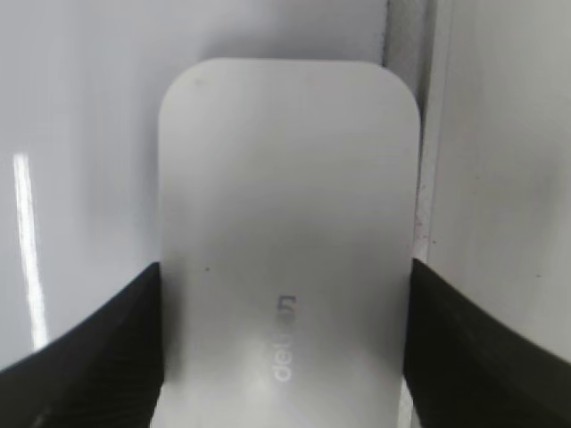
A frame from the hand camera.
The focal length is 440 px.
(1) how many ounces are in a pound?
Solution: 16 ounces
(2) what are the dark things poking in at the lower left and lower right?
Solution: they look like the gripper's fingers.
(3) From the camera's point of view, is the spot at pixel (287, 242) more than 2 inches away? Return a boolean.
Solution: true
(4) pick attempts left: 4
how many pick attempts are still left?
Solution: 4 attempts
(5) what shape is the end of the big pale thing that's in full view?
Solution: it's fairly straight across with rounded corners.
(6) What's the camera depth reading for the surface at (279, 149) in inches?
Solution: 4.0 inches
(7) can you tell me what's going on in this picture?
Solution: a close-up of a smooth pale object with a small logo on it, sitting between two dark gripper fingers over a light grey surface.
